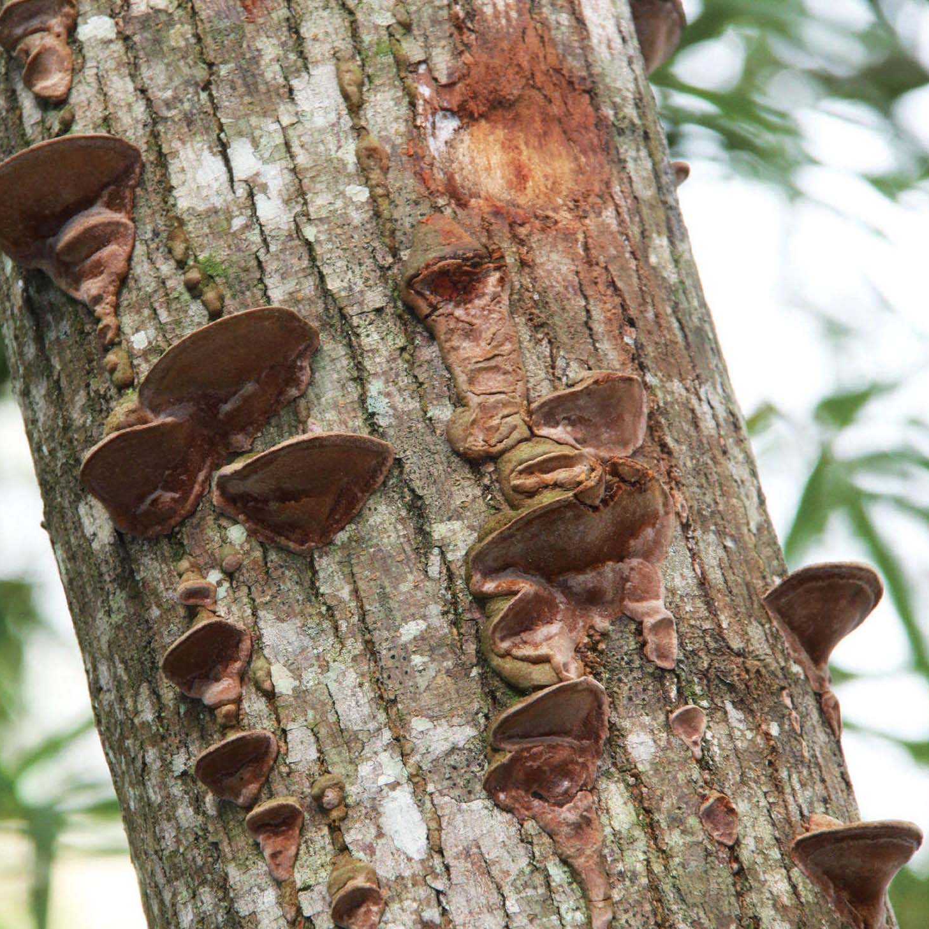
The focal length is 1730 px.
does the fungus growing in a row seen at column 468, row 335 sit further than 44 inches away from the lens no
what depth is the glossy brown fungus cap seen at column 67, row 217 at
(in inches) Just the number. 28.5
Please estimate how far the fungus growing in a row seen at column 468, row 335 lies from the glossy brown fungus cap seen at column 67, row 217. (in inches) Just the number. 6.9
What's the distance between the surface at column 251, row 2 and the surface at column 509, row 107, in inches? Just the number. 4.7
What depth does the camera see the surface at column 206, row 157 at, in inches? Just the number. 28.2
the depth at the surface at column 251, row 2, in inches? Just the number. 29.1
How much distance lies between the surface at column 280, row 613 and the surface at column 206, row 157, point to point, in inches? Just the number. 7.6
